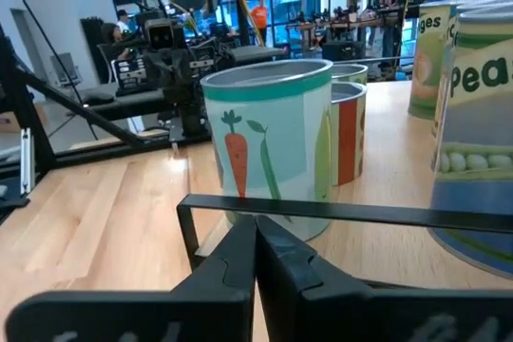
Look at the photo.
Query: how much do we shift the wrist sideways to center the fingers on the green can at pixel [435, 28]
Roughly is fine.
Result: The sideways correction needed to align the end effector with the green can at pixel [435, 28] is 168 millimetres to the right.
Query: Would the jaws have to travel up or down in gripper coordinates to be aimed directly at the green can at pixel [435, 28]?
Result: To aim directly at the green can at pixel [435, 28], the end effector must shift, in its own frame, up.
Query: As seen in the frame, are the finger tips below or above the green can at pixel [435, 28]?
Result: The finger tips appear below the green can at pixel [435, 28] in the frame.
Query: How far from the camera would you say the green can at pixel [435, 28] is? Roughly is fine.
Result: Relative to the camera, the green can at pixel [435, 28] sits at a depth of 264 millimetres.
